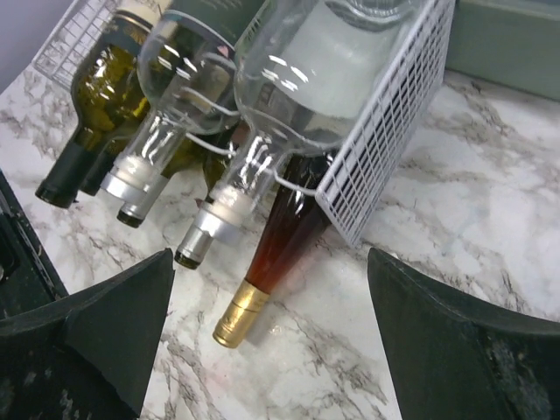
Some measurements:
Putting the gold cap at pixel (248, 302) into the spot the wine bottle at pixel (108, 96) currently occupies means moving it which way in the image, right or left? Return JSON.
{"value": "left"}
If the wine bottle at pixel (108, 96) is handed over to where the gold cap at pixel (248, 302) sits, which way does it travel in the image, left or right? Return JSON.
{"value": "right"}
